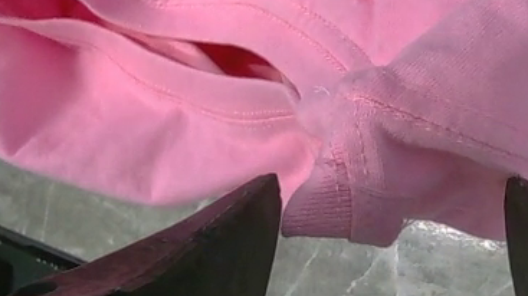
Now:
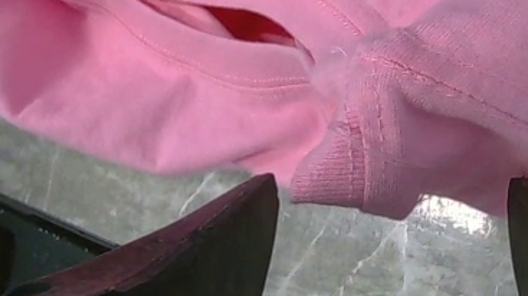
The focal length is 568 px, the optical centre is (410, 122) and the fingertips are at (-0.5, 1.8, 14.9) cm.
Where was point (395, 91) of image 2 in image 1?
[376, 128]
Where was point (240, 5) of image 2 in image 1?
[227, 40]
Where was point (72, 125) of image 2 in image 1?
[68, 162]
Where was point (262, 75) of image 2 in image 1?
[250, 108]
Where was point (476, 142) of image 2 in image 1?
[456, 171]
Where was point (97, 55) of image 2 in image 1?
[90, 92]
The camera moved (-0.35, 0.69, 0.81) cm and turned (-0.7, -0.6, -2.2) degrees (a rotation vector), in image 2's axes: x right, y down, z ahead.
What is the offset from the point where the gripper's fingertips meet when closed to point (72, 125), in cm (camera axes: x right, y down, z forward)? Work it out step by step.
Match in image 1: (68, 162)
Lens distortion: small
Corrected for the turn = (68, 162) rotated by (0.7, 0.6, 2.2) degrees = (75, 142)
Shift in y = 142 - 125 = 17 px
Pixels from centre = 142 - 122 = 20 px
Depth = (focal length × move down - pixels from centre × move ahead) / shift = (568 × 0.69 - 20 × 0.81) / 17 = (391.92 - 16.2) / 17 = 375.72 / 17 = 22.1 cm
Right of the camera = (x - centre x) × depth / focal length = (72 - 410) × 22.1 / 568 = -13.2 cm
Down from the camera = (y - centre y) × depth / focal length = (125 - 122) × 22.1 / 568 = 0.1 cm
Offset = (right, down, depth) - fingertips = (-13.2, 0.1, 22.1) - (-0.5, 1.8, 14.9) = (-12.7, -1.7, 7.2) cm
Between the fingers? no
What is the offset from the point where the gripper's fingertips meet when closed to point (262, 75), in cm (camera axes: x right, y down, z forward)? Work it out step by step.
Match in image 1: (250, 108)
Lens distortion: small
Corrected for the turn = (250, 108) rotated by (0.7, 0.6, 2.2) degrees = (257, 95)
Shift in y = 95 - 75 = 20 px
Pixels from centre = 95 - 122 = -27 px
Depth = (focal length × move down - pixels from centre × move ahead) / shift = (568 × 0.69 - (-27) × 0.81) / 20 = (391.92 - (-21.87)) / 20 = 413.79 / 20 = 20.7 cm
Right of the camera = (x - centre x) × depth / focal length = (262 - 410) × 20.7 / 568 = -5.4 cm
Down from the camera = (y - centre y) × depth / focal length = (75 - 122) × 20.7 / 568 = -1.7 cm
Offset = (right, down, depth) - fingertips = (-5.4, -1.7, 20.7) - (-0.5, 1.8, 14.9) = (-4.9, -3.5, 5.8) cm
Between the fingers? no
